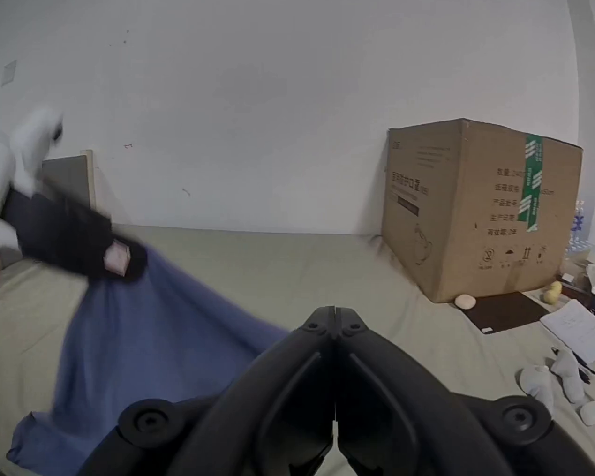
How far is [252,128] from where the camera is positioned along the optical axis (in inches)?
43.03

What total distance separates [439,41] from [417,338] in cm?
128.0

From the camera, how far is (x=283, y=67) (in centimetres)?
99.9

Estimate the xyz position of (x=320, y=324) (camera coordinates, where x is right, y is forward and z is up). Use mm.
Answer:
(8, 100, -33)

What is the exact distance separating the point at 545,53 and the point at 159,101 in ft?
7.194

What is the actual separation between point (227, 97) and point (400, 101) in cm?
78.8

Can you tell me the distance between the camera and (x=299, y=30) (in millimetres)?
935

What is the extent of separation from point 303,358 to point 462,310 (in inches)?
27.60

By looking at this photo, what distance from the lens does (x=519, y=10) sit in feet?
2.448

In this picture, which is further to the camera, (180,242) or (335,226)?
(335,226)

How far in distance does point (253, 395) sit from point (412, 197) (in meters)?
0.887

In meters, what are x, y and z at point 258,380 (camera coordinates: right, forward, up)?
(-0.012, 0.070, -0.041)

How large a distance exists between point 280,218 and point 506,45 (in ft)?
5.053

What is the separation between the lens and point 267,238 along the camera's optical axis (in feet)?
3.767

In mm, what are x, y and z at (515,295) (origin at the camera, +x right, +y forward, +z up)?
(670, 639, -209)

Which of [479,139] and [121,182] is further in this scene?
[121,182]

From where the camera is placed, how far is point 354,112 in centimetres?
105.8

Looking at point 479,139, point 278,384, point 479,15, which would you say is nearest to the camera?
point 278,384

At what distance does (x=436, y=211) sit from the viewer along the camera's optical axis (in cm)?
66.7

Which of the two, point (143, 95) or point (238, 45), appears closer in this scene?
point (238, 45)

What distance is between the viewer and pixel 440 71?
0.957 m

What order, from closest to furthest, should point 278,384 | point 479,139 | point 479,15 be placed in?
point 278,384
point 479,139
point 479,15

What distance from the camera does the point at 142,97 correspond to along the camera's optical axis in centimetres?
104.5
